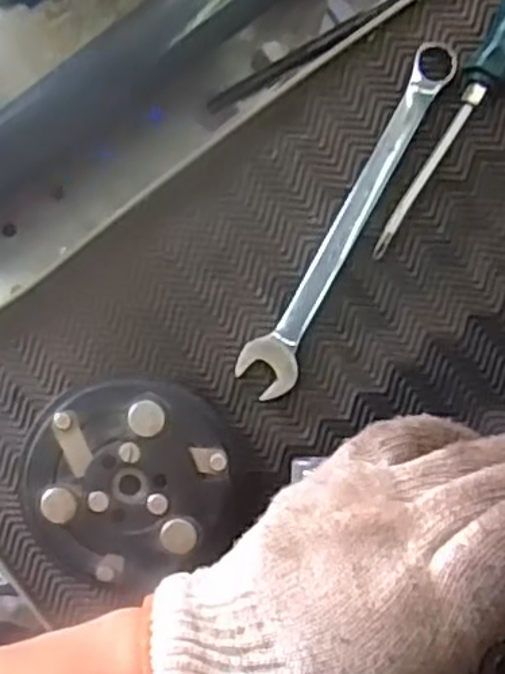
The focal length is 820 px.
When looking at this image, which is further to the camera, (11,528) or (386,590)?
(11,528)

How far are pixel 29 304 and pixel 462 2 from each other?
27.9cm

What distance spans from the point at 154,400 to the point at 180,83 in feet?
0.69

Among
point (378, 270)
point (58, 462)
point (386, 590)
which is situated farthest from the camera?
point (378, 270)

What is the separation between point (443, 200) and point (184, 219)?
0.454 feet

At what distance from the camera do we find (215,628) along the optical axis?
9.86 inches

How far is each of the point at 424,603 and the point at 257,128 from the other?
298 millimetres

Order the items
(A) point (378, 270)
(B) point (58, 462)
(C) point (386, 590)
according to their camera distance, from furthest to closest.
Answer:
(A) point (378, 270) > (B) point (58, 462) > (C) point (386, 590)

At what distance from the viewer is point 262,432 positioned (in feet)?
1.48

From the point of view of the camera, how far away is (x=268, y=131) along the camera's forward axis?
1.491 feet

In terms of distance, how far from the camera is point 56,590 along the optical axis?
0.44 m

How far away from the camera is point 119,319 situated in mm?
453

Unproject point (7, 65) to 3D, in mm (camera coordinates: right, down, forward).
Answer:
(-147, -161, 515)

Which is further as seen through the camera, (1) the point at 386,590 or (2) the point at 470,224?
(2) the point at 470,224

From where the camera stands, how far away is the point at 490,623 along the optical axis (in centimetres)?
22.4

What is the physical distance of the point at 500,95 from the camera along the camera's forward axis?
1.445 feet

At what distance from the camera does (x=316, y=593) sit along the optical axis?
0.784ft

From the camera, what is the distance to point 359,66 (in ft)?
1.50

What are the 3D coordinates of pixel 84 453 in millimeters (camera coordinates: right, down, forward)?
(-85, 59, 407)

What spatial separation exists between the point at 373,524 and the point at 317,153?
25.8cm

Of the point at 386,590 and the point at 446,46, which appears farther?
the point at 446,46

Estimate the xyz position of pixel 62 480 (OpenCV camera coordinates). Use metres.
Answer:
(-0.096, 0.072, 0.405)

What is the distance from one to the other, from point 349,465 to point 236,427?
17.6 cm
